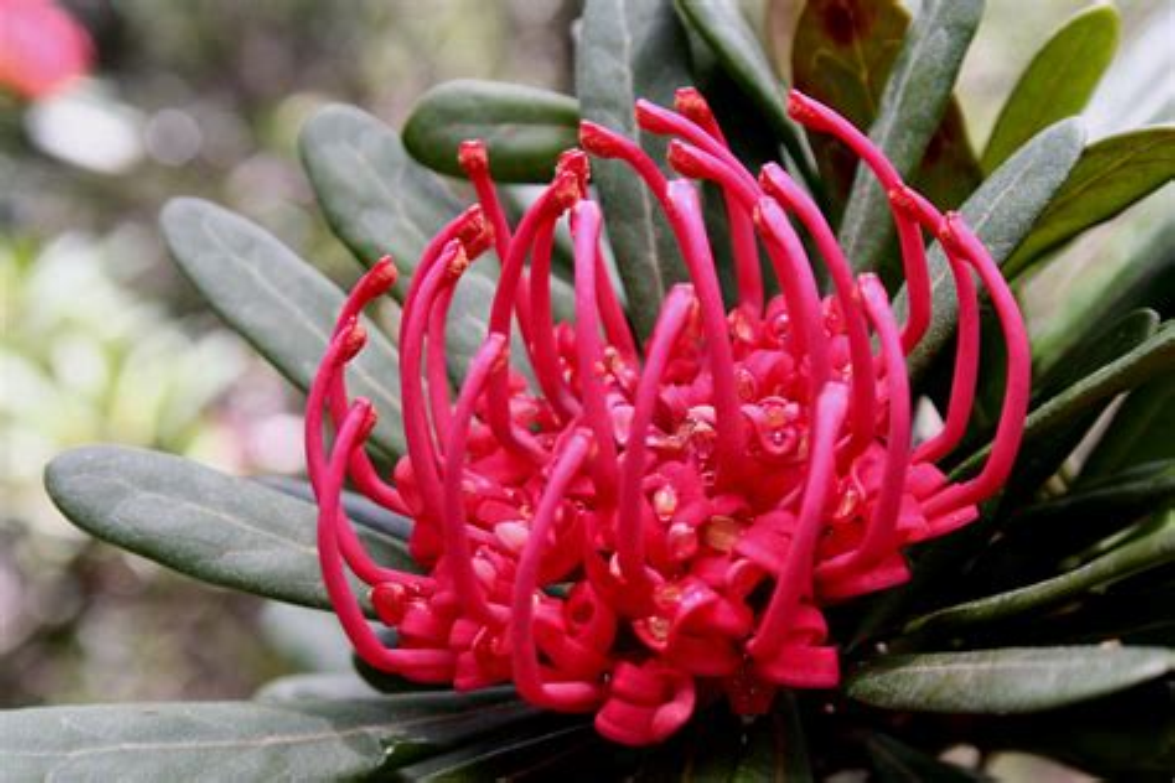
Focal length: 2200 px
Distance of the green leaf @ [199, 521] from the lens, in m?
The depth of the green leaf @ [199, 521] is 0.249 m.
